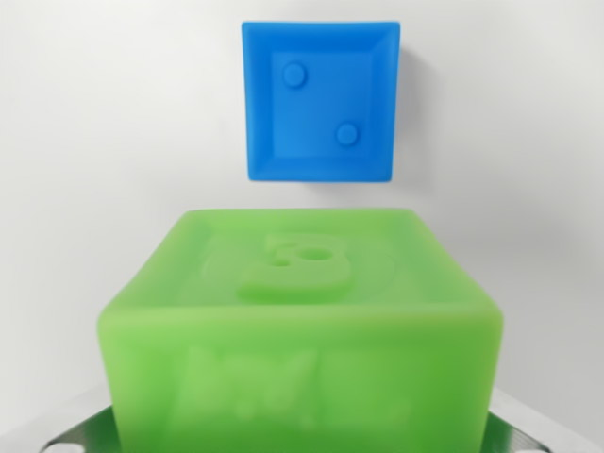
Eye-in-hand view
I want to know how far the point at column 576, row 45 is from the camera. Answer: Around 8.3 inches.
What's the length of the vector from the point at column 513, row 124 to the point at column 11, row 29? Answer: Around 8.9 inches.
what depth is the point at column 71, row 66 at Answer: Around 8.4 inches.
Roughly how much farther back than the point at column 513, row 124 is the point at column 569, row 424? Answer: Around 1.8 inches.
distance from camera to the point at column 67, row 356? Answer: Around 10.0 inches.
